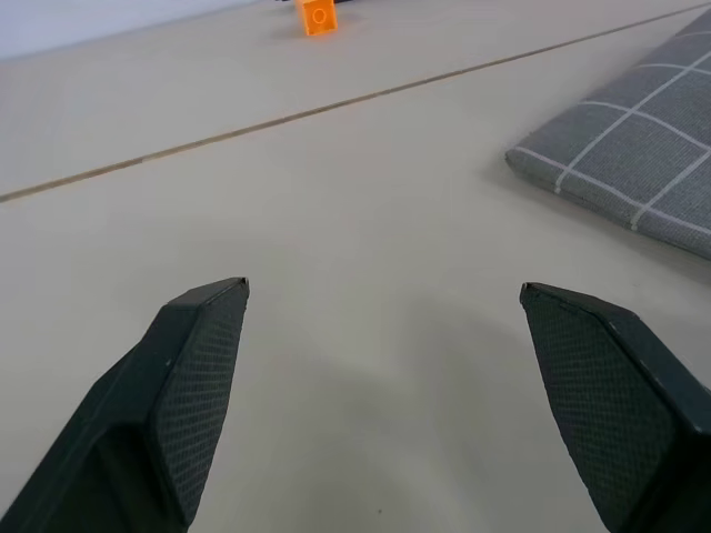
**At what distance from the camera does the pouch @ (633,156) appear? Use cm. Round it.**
18 centimetres

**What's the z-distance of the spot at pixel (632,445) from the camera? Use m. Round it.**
0.06 metres

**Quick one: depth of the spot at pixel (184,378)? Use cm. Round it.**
6 centimetres

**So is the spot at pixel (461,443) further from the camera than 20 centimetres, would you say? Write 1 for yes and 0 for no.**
0

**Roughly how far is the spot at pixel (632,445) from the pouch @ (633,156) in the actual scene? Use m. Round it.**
0.16 metres

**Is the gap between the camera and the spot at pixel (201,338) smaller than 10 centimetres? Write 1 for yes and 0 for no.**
1

